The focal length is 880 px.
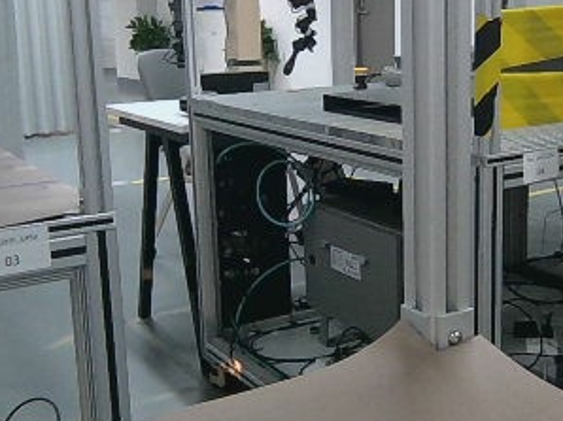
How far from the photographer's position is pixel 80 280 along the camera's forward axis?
41.45 inches

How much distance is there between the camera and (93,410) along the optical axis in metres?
1.095

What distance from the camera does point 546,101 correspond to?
141.8 cm

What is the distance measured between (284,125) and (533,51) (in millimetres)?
633

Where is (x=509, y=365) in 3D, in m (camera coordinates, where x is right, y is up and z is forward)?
(0.129, -0.088, 0.494)

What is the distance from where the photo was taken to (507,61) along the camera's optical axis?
1.363 m

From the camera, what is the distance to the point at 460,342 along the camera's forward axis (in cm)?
52.2

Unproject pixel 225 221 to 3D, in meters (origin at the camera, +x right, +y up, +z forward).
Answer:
(-0.153, -0.031, 2.457)

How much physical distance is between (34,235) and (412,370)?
628 millimetres

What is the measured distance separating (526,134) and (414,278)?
1055 millimetres

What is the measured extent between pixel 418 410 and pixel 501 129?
995 millimetres

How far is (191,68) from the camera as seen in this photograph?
2.341 meters

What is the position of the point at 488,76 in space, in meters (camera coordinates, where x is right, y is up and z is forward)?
(0.318, 0.207, 1.324)

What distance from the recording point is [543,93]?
4.630ft

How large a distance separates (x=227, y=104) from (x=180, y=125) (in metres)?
0.316

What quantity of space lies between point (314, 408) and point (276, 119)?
1.471 m

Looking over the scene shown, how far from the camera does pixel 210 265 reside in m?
2.398

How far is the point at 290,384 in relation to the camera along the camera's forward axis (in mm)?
490
